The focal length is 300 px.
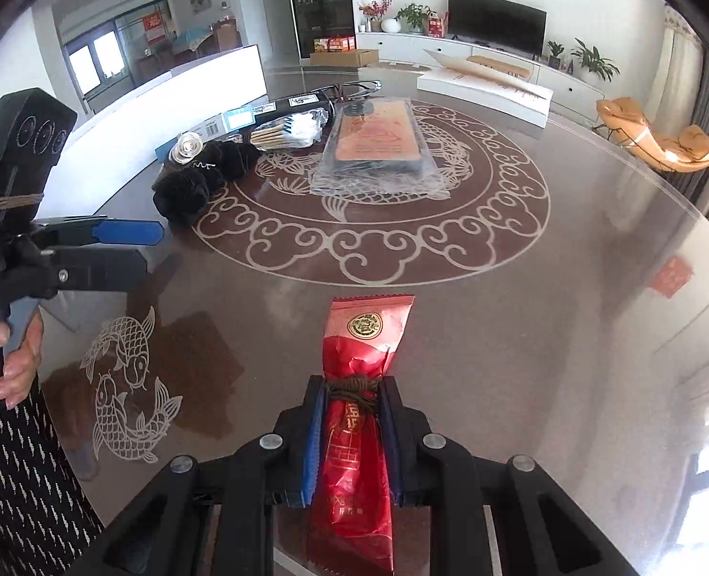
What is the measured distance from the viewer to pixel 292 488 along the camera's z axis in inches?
2.42

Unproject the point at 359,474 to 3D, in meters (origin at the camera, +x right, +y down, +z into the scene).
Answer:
(0.002, 0.063, 0.086)

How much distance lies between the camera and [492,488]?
59 millimetres

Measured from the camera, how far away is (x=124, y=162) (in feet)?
0.90

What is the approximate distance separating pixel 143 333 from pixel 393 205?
0.19m

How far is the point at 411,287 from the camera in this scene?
0.536ft

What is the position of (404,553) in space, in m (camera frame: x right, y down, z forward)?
(0.022, 0.110, 0.085)

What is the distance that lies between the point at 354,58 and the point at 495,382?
313.6cm

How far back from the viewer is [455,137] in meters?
0.28

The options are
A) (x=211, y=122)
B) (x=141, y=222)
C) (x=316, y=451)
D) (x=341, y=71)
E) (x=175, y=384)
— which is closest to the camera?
(x=316, y=451)

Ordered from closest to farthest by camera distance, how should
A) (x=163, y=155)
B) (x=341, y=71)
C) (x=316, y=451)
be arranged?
1. (x=316, y=451)
2. (x=163, y=155)
3. (x=341, y=71)

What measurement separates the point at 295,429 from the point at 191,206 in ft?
0.67

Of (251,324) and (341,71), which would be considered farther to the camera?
(341,71)

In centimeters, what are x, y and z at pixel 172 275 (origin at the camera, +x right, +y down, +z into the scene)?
(-13.0, -1.1, 18.3)

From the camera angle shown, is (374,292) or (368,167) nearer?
(374,292)

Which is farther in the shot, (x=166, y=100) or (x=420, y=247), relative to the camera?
(x=166, y=100)

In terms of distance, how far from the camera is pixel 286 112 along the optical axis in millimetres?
269

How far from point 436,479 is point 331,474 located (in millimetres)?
40

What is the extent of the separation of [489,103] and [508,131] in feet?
0.29

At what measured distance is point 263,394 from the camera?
0.432 ft

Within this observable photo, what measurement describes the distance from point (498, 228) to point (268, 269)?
0.16 m

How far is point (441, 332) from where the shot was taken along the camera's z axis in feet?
0.48

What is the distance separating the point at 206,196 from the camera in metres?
0.22
